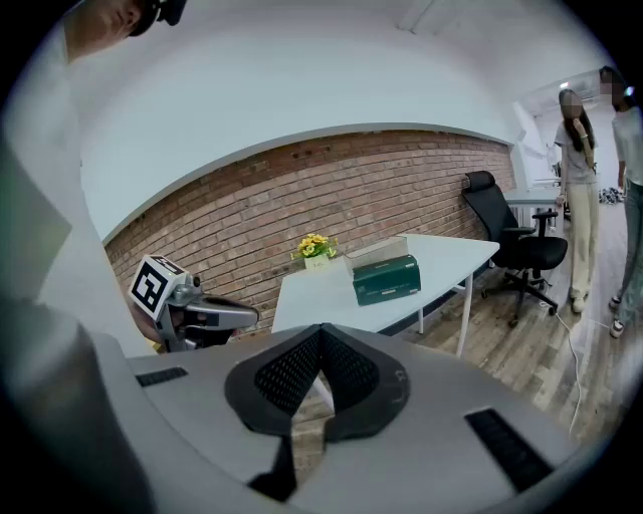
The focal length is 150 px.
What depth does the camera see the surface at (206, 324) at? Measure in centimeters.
16.8 cm
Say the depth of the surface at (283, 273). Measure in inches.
33.4 in
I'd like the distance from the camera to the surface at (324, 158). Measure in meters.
0.787 m
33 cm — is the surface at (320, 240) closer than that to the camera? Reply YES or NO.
NO
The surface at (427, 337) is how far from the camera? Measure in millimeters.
885 mm
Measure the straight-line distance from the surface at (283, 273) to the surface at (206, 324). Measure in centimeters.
68.3 cm
